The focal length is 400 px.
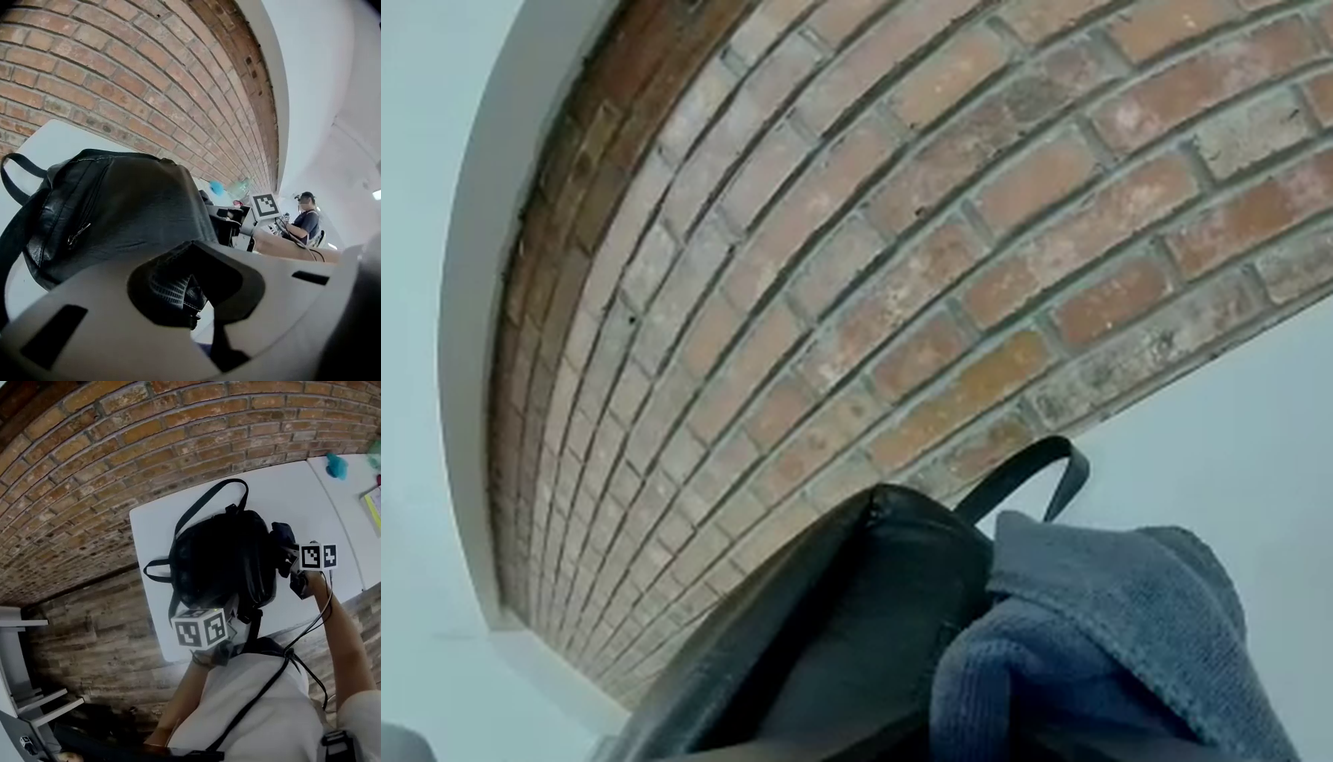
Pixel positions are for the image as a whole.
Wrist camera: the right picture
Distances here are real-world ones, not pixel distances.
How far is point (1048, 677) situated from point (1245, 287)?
384 millimetres

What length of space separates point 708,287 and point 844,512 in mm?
393

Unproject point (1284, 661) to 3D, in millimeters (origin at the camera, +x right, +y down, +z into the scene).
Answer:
(158, 96, 71)

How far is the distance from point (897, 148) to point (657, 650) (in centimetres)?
126.6

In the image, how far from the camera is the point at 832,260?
0.42 meters

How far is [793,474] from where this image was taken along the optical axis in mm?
523

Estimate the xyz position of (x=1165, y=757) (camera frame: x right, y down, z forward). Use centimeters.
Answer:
(5.7, 7.0, 3.9)

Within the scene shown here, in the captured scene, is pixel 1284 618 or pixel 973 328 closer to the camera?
pixel 1284 618

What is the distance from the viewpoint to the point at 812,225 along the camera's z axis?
413mm

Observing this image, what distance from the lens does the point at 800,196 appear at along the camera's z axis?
40.9cm

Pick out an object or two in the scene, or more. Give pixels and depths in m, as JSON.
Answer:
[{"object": "backpack", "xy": [816, 624], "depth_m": 0.131}, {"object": "blue-grey cloth", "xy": [1109, 624], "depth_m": 0.071}]

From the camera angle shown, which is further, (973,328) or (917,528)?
(973,328)

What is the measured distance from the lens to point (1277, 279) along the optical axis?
0.24 meters

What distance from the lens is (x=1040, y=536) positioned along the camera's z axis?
103 mm

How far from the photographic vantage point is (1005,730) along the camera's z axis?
0.06 m

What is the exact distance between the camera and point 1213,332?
0.28 meters

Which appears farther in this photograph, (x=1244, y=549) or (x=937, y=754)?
(x=1244, y=549)

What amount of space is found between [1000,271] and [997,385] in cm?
10.9
